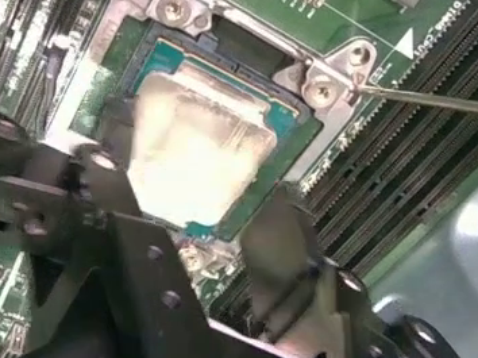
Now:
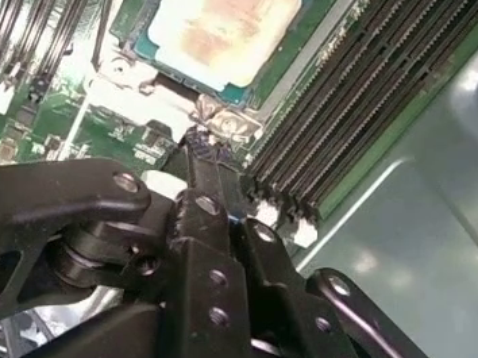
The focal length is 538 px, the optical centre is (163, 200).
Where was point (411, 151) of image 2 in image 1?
[403, 287]
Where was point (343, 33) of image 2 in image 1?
[328, 164]
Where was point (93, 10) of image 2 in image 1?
hidden
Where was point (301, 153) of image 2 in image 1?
hidden
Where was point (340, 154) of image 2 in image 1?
hidden
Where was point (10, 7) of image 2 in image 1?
out of view
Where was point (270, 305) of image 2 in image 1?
on the gripper
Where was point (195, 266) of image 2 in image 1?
on the gripper
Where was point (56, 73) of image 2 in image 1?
out of view
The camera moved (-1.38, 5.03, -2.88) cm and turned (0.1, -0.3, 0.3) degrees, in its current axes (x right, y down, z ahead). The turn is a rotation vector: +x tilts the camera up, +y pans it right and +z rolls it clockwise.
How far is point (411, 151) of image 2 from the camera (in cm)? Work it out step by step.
In image 1: (403, 287)
Lens distortion: small
With the camera's turn undone = (403, 287) rotated by (-0.1, 0.3, -0.3) degrees = (407, 287)
Disparity in y = 287 - 151 = 136 px
Pixels from centre = 287 - 200 = 87 px
Depth = (focal length × move down - pixels from centre × move ahead) / disparity = (538 × 5.03 - 87 × (-2.88)) / 136 = (2706.14 - (-250.56)) / 136 = 2956.7 / 136 = 21.7 cm
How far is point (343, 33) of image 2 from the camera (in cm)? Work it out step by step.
In image 1: (328, 164)
Lens distortion: small
With the camera's turn undone = (328, 164) rotated by (-0.1, 0.3, -0.3) degrees = (331, 164)
Disparity in y = 164 - 33 = 131 px
Pixels from centre = 164 - 200 = -36 px
Depth = (focal length × move down - pixels from centre × move ahead) / disparity = (538 × 5.03 - (-36) × (-2.88)) / 131 = (2706.14 - 103.68) / 131 = 2602.46 / 131 = 19.9 cm
